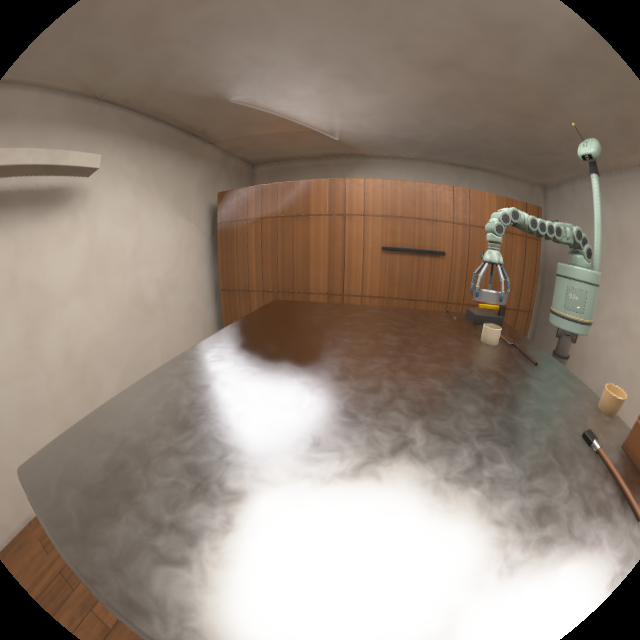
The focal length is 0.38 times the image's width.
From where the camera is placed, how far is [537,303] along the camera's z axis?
2.327 m

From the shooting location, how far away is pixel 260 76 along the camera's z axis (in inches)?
35.66

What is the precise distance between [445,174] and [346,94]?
1682 mm

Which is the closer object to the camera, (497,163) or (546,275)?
(497,163)

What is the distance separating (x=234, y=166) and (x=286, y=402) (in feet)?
9.259

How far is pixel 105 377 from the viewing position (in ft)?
3.681

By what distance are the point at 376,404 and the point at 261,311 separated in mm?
947

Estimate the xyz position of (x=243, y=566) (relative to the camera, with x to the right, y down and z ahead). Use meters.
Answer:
(-0.098, 0.314, 0.180)

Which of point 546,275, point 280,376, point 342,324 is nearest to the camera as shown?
point 280,376

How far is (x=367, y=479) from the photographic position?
33.7 centimetres

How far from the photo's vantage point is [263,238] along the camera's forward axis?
74.94 inches

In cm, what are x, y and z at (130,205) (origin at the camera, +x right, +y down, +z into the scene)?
(-132.4, -80.0, 118.2)

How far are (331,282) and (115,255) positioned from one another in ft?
5.347

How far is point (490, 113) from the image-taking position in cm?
96.5

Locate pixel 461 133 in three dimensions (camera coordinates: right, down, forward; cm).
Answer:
(124.4, -164.0, 140.8)

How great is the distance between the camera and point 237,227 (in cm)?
192.3

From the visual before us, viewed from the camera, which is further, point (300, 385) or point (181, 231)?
point (181, 231)

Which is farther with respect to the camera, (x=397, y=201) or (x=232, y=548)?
(x=397, y=201)

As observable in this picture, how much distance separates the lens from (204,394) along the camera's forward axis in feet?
1.831

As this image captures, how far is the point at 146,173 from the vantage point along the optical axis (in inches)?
48.41

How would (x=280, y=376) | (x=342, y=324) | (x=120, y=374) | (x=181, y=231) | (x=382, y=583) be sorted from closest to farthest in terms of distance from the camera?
(x=382, y=583)
(x=280, y=376)
(x=342, y=324)
(x=120, y=374)
(x=181, y=231)

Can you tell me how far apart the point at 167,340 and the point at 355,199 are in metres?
1.891

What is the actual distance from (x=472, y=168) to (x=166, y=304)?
355.8 centimetres
